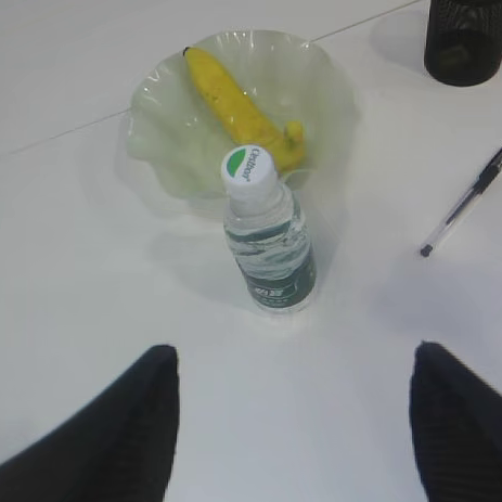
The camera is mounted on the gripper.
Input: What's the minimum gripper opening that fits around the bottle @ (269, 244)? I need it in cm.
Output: Approximately 5.7 cm.
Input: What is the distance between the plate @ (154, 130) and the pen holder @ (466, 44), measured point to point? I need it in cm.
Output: That's roughly 31.5 cm.
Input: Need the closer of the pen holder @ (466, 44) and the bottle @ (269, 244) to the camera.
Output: Going with the bottle.
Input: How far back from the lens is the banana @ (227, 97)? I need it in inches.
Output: 20.9 in or so.
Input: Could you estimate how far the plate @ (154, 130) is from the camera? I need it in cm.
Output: Close to 53.3 cm.
